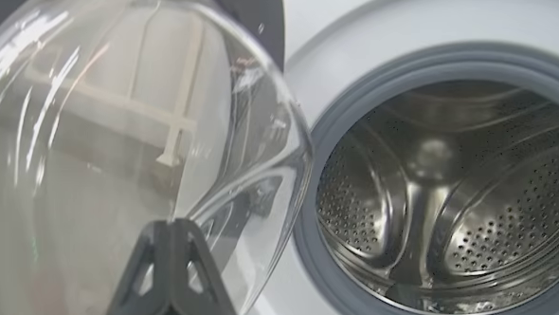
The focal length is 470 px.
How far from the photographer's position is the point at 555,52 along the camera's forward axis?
0.475 meters

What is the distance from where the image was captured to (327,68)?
1.703ft

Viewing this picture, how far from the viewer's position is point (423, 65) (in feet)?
1.645

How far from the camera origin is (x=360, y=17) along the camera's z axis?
1.631 ft

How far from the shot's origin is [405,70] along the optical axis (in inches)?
19.89

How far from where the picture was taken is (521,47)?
479mm
